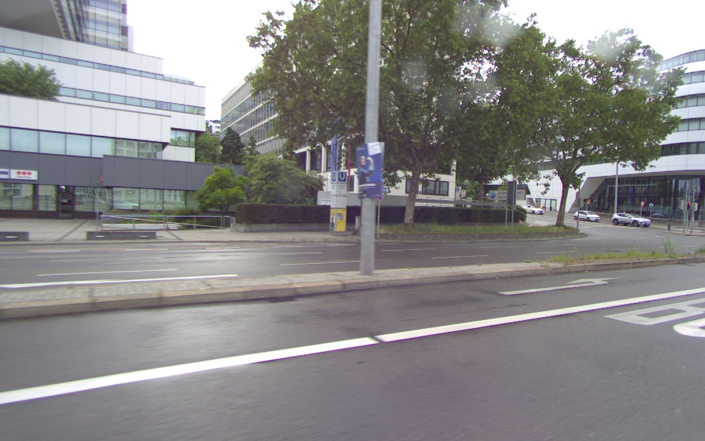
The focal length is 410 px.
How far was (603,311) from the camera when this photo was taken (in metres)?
6.63

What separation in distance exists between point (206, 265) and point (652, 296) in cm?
1023

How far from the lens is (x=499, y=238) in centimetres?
2713

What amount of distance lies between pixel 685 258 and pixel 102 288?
62.3 ft

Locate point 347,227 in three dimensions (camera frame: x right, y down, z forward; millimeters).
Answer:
(-334, 464, 30346)

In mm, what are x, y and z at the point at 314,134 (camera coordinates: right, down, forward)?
(-2526, -5583, 27655)

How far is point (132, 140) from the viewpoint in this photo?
121 feet

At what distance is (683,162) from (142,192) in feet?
255

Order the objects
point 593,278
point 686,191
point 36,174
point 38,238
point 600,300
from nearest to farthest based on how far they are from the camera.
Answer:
point 600,300 → point 593,278 → point 38,238 → point 36,174 → point 686,191

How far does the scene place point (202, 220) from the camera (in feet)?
106

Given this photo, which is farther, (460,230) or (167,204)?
(167,204)

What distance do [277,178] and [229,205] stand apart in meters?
6.66

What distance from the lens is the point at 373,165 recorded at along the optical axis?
29.9 ft

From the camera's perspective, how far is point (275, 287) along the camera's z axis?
7431 millimetres

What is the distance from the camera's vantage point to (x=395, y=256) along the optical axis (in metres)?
15.0

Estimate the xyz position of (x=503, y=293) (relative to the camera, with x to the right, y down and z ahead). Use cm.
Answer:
(289, 133, 784)

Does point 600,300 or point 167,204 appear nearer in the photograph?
point 600,300

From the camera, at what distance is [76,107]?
34.2m

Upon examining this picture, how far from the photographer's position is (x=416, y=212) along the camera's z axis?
1325 inches

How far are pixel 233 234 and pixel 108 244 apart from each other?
715 cm

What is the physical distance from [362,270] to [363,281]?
0.84 m

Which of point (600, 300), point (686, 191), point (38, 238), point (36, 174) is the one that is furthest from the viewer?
point (686, 191)
